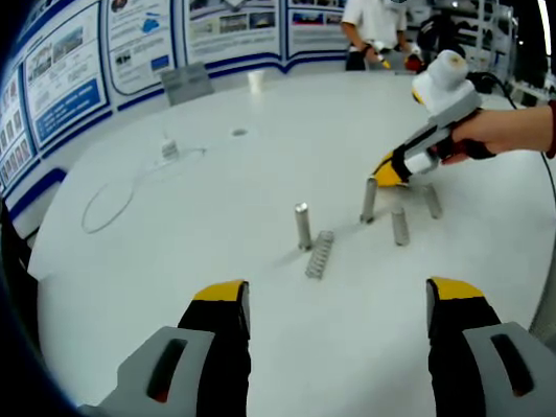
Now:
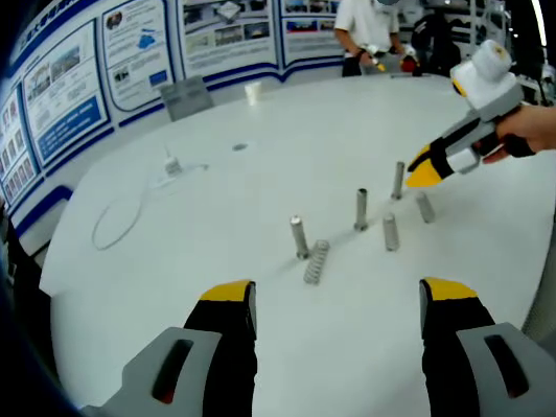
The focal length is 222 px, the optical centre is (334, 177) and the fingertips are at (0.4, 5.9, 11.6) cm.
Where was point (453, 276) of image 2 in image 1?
[459, 275]
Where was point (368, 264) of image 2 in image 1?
[374, 259]
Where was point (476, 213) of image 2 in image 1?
[481, 211]
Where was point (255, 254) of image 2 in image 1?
[255, 245]
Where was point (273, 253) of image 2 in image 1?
[273, 244]
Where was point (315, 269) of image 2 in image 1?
[319, 262]
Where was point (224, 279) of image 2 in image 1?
[219, 275]
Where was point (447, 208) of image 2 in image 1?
[454, 205]
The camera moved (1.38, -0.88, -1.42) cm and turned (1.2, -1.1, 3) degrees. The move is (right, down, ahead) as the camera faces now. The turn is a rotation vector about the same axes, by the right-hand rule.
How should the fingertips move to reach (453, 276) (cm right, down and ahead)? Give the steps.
Same point in image 1: (459, 275)
Lens distortion: too large to triangulate
Depth by eye ~ 20.2 cm
Right of the camera ~ 13.1 cm
Down from the camera ~ 10.9 cm
Offset = (right, down, depth) - fingertips = (13.1, 10.9, 20.2) - (0.4, 5.9, 11.6) = (12.7, 5.0, 8.6) cm
Would closing now pinch that exact spot? no
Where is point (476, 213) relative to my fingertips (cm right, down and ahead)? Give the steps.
Same point in image 1: (481, 211)
Lens distortion: too large to triangulate
Depth by eye ~ 27.6 cm
Right of the camera ~ 20.9 cm
Down from the camera ~ 5.3 cm
Offset = (right, down, depth) - fingertips = (20.9, 5.3, 27.6) - (0.4, 5.9, 11.6) = (20.5, -0.6, 16.0) cm
Would closing now pinch that exact spot? no
